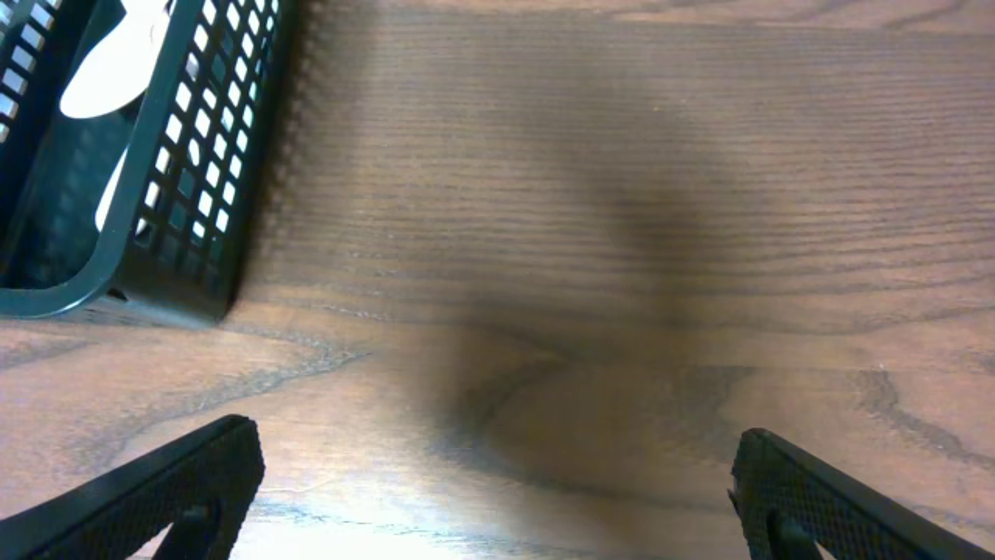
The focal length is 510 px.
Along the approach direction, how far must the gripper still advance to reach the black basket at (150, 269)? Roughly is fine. 8 cm ahead.
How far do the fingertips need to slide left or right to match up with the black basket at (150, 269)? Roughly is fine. Maybe 11 cm to the left.
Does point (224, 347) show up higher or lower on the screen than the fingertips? Point (224, 347) is higher in the camera image.
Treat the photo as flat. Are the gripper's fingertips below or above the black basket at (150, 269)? In the photo, the gripper's fingertips are below the black basket at (150, 269).
